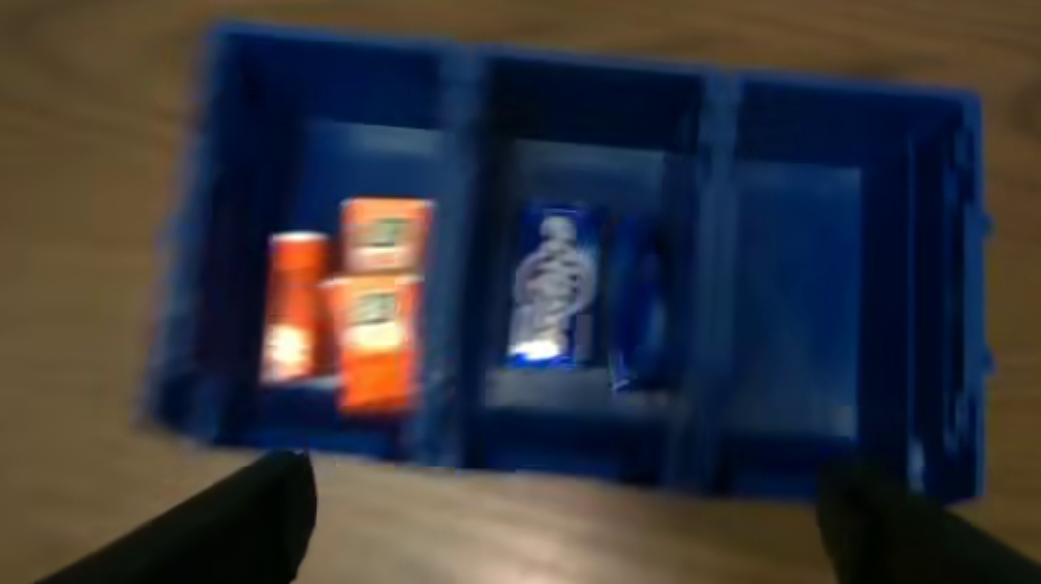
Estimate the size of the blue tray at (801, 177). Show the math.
Real size ≈ 29.2 cm
Edges: (174, 228), (982, 306)
Size in pixels = √((982 - 174)² + (306 - 228)²) = 812 px
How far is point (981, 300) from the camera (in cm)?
22.4
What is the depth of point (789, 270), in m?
0.305
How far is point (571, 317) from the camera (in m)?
0.273
